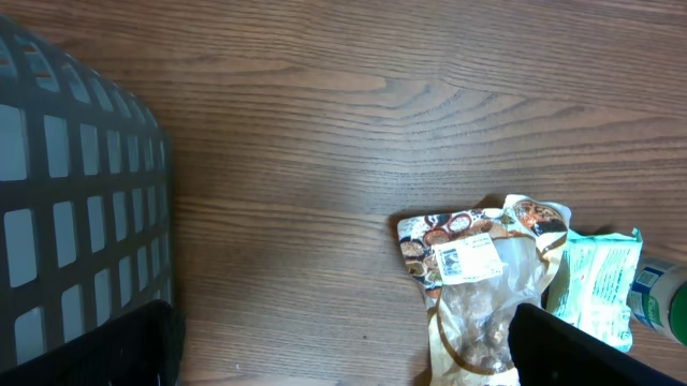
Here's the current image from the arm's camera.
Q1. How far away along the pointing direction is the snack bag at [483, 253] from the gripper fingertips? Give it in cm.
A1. Around 16.6 centimetres

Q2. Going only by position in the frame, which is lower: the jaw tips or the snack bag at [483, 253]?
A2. The jaw tips

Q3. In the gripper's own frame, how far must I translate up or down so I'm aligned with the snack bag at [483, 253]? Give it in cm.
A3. Down: 9.8 centimetres

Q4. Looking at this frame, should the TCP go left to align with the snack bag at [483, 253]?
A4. No

